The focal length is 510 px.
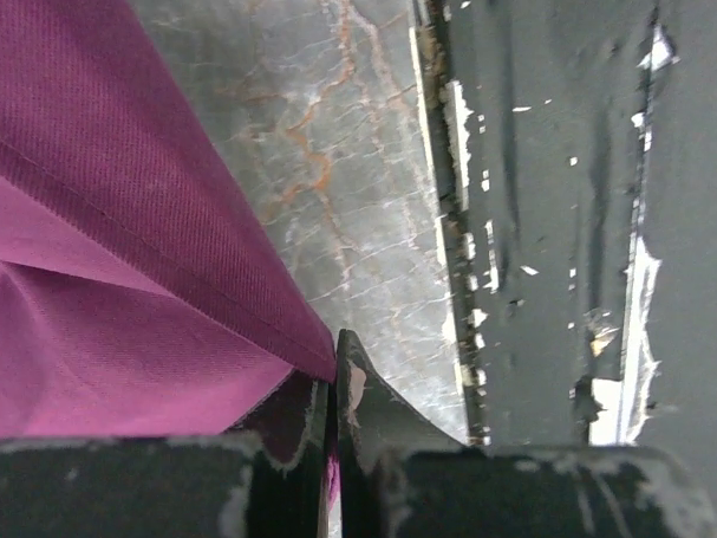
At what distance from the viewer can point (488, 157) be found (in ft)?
0.579

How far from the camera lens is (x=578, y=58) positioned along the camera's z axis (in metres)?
0.157

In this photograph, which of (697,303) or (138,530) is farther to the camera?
(697,303)

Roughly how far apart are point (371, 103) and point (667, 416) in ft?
0.599

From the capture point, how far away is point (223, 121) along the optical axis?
18.3 centimetres

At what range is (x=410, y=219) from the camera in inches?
7.61

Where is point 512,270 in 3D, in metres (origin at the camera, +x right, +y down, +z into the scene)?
(0.058, 0.000, 0.197)

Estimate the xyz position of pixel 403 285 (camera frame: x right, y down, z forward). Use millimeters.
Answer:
(18, 7, 209)

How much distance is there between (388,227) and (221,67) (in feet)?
0.269

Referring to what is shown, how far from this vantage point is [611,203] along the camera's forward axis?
17.9 cm

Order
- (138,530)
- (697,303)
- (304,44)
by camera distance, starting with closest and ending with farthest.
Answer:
(138,530), (304,44), (697,303)

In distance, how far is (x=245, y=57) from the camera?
17.1 cm

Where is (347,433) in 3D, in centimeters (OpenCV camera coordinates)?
(-0.2, 2.5, 7.8)

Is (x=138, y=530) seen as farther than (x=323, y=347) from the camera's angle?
No

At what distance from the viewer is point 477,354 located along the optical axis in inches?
8.66

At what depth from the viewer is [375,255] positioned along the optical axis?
20.3 cm

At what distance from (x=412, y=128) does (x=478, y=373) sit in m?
0.111

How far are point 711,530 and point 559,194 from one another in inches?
6.36

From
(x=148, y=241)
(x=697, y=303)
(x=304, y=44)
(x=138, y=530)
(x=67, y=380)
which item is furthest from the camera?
(x=67, y=380)

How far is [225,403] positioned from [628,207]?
179 mm

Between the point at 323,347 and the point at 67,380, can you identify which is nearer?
the point at 323,347

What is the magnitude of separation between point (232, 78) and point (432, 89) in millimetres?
69

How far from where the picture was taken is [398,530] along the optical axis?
0.102 feet
